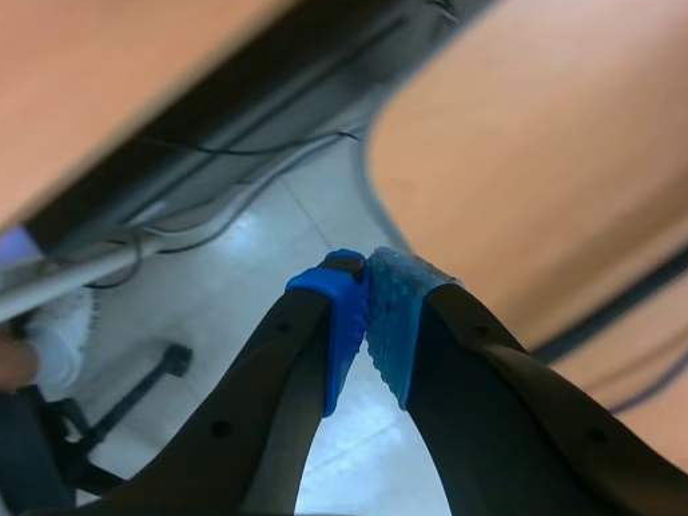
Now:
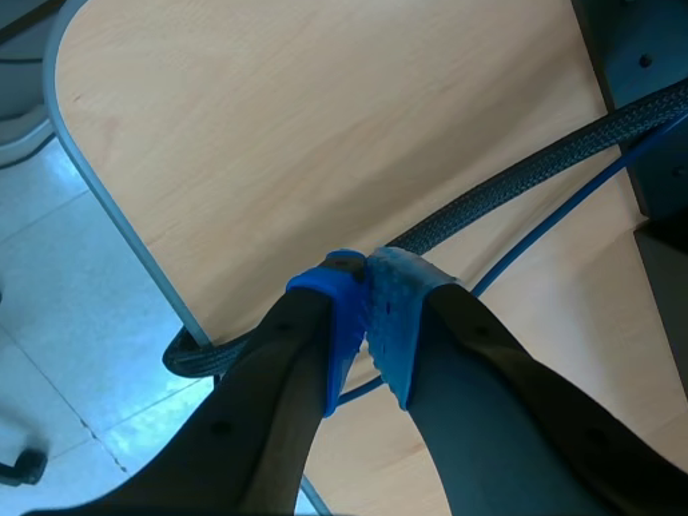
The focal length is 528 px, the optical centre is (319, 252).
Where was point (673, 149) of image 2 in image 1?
out of view
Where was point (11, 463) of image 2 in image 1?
hidden
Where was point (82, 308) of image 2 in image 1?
hidden
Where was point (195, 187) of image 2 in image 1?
[474, 232]
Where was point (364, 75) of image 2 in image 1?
[616, 128]
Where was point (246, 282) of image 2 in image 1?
[515, 310]
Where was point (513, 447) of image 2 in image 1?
on the gripper
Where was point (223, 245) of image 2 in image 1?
[496, 278]
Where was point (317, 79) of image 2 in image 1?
[575, 136]
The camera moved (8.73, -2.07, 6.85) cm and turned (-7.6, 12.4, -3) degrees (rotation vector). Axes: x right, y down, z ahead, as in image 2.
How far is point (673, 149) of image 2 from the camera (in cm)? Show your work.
Match in image 1: out of view, so can't triangulate
Depth by eye ≈ 26.3 cm
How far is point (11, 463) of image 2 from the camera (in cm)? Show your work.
Match in image 1: hidden, so can't triangulate
Depth by eye ≈ 115.8 cm
